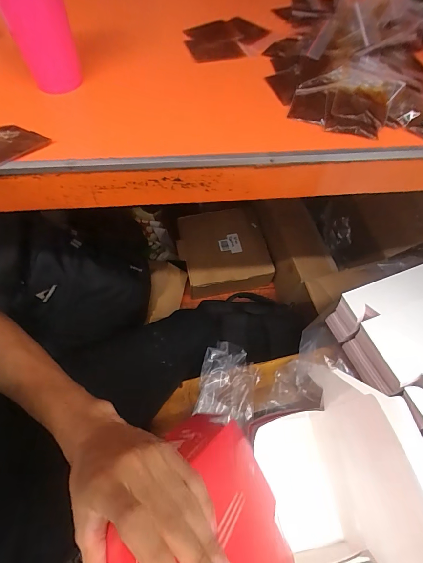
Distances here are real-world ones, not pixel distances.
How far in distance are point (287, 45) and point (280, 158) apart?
0.25 meters

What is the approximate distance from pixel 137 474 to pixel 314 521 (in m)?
0.37

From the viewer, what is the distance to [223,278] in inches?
36.10

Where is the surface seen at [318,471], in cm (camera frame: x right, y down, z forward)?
(16.6, 29.6, 48.5)

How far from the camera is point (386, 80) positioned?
426 millimetres

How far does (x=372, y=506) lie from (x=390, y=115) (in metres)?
0.51

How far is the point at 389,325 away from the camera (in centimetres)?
55.3

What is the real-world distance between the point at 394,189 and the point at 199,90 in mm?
615

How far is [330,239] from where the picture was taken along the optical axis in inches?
37.19

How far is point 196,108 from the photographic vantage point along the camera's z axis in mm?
904

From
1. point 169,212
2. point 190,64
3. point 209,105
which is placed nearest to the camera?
point 190,64

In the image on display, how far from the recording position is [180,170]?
0.37 m

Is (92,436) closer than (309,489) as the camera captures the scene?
Yes

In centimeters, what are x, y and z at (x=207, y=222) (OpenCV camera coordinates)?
(-1.3, -19.0, 100.8)

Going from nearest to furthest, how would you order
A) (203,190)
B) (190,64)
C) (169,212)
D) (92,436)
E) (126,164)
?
1. (92,436)
2. (126,164)
3. (203,190)
4. (190,64)
5. (169,212)

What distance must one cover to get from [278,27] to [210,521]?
71.4 cm

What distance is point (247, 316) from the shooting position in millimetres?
762

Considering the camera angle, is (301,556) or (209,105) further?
(209,105)

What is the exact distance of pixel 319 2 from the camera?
613mm

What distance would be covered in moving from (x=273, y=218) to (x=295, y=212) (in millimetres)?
73

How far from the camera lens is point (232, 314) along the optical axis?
0.77 metres

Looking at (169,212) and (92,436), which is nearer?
(92,436)

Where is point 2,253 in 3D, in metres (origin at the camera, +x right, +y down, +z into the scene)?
(-0.383, -0.051, 0.573)
